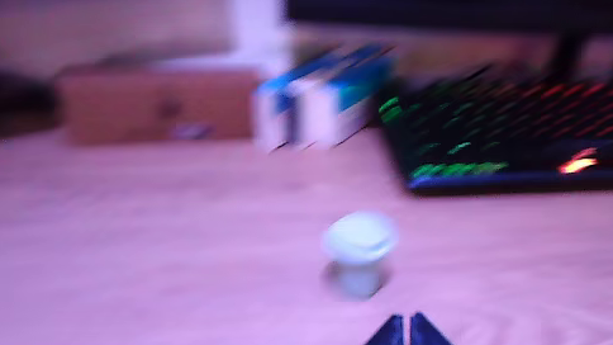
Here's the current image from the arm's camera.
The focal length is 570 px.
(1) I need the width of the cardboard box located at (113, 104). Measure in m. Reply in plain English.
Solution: The width across the cardboard box located at (113, 104) works out to 0.055 m.
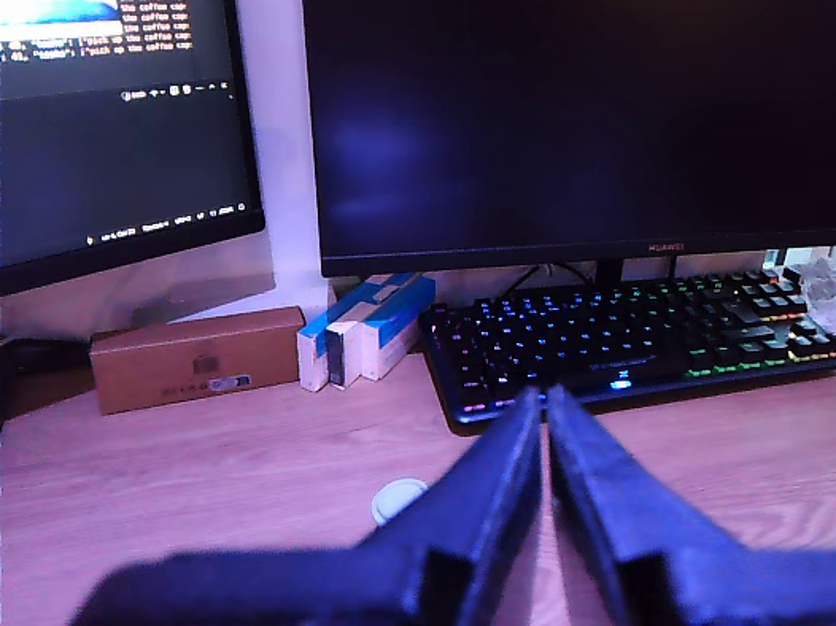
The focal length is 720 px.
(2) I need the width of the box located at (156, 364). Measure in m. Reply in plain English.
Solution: The width across the box located at (156, 364) works out to 0.058 m.
